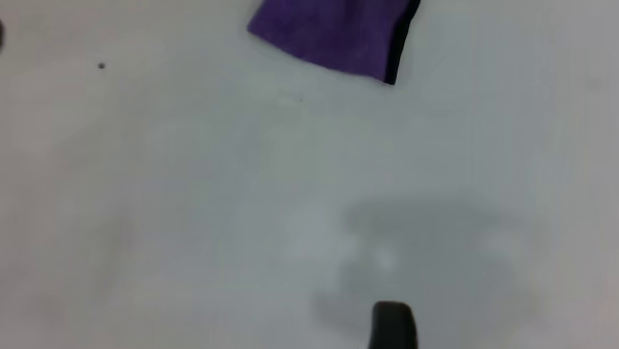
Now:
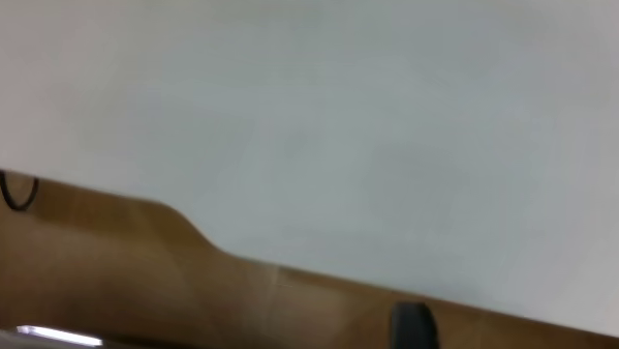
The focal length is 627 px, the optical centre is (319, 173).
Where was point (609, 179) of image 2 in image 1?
[572, 333]
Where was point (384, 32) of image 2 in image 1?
[347, 210]
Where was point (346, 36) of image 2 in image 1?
[311, 218]
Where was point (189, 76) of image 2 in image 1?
[166, 274]
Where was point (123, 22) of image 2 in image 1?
[96, 228]
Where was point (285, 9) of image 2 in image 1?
[250, 197]
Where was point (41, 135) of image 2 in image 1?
[33, 348]
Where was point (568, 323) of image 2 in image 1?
out of view
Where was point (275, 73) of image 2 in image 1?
[247, 261]
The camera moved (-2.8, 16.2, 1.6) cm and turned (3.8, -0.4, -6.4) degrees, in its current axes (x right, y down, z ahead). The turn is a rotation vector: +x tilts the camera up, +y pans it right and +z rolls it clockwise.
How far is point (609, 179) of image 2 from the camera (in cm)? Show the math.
Same point in image 1: (572, 333)
Lens distortion: small
Corrected for the turn = (572, 333) rotated by (-3.8, 0.4, 6.4) degrees = (560, 407)
Parallax in y = 407 - 179 = 228 px
Pixels from centre = 407 - 173 = 234 px
Depth = (focal length × move down - pixels from centre × move ahead) / parallax = (627 × 16.2 - 234 × 1.6) / 228 = (10157.4 - 374.4) / 228 = 9783 / 228 = 42.9 cm
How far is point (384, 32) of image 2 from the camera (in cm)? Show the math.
Same point in image 1: (347, 210)
Lens distortion: small
Corrected for the turn = (347, 210) rotated by (-3.8, 0.4, 6.4) degrees = (345, 255)
Parallax in y = 255 - 32 = 223 px
Pixels from centre = 255 - 173 = 82 px
Depth = (focal length × move down - pixels from centre × move ahead) / parallax = (627 × 16.2 - 82 × 1.6) / 223 = (10157.4 - 131.2) / 223 = 10026.2 / 223 = 45.0 cm
